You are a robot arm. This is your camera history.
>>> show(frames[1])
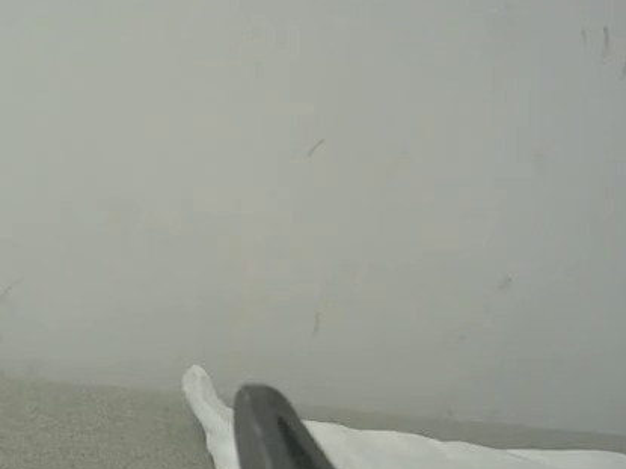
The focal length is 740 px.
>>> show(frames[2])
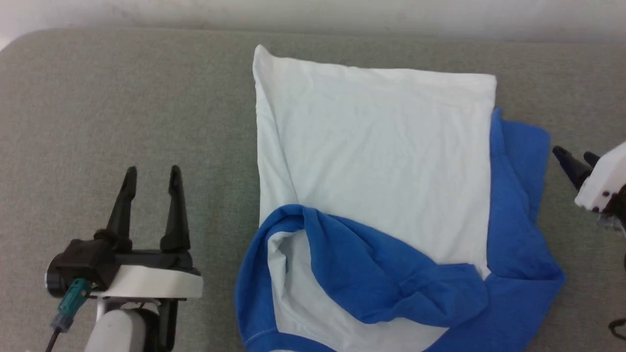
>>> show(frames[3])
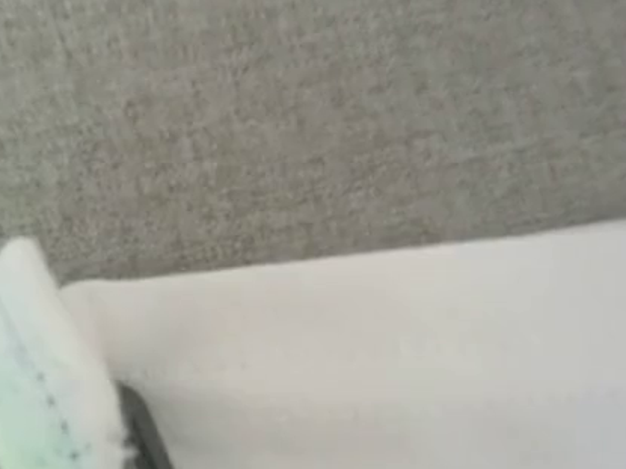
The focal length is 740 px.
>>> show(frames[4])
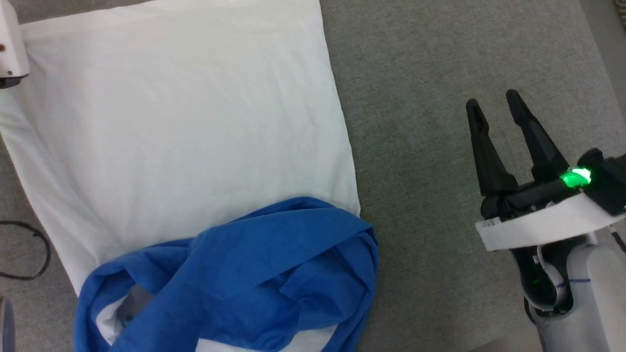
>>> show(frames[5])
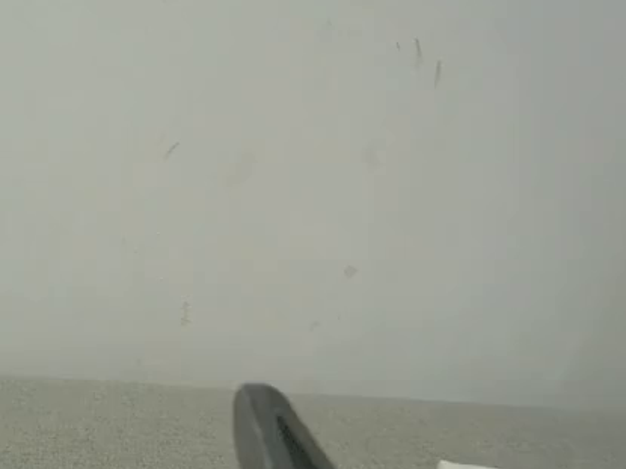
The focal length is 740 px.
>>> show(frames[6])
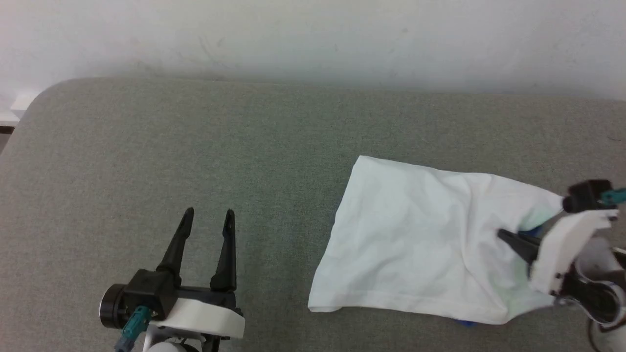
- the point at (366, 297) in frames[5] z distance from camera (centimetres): 62
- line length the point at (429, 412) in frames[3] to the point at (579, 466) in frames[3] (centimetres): 2
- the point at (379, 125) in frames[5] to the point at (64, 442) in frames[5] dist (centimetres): 33
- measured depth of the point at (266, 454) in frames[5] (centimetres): 9
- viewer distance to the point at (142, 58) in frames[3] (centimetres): 11
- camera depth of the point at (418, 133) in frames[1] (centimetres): 51
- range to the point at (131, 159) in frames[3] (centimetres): 11
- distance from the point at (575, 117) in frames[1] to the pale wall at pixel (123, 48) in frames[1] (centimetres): 29
